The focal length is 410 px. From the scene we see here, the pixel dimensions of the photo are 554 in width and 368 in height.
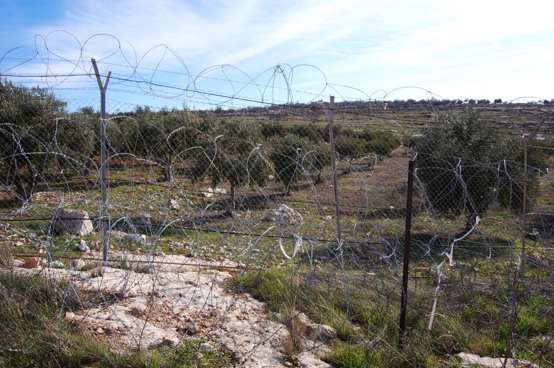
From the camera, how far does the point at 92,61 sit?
195 inches

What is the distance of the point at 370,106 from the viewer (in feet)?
18.1

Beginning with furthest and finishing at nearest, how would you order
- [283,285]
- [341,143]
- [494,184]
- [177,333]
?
[341,143]
[494,184]
[283,285]
[177,333]

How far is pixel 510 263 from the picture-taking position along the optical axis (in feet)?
11.9

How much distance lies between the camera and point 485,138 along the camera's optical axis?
957 centimetres

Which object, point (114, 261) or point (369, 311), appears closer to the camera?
point (369, 311)

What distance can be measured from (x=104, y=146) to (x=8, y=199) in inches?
287

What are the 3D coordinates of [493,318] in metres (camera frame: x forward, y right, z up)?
(3.97, 2.11, -1.31)

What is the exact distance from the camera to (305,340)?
11.5 ft

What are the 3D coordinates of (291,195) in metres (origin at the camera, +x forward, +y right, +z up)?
(13.97, 0.51, -0.39)

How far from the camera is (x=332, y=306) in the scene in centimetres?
410

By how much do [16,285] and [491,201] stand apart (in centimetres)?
945

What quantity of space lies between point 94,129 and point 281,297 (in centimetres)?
1127

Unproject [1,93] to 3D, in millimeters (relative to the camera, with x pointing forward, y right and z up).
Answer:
(11195, -7569, 2491)

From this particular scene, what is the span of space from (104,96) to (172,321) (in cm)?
290

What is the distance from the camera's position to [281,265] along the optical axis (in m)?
6.26

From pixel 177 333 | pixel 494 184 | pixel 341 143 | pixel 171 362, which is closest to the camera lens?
pixel 171 362

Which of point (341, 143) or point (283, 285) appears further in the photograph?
point (341, 143)

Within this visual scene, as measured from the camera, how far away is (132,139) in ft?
44.3

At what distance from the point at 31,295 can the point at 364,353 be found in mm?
3102

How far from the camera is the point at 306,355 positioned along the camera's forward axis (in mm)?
3334

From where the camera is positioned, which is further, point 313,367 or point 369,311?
point 369,311

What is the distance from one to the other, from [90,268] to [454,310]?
13.6ft
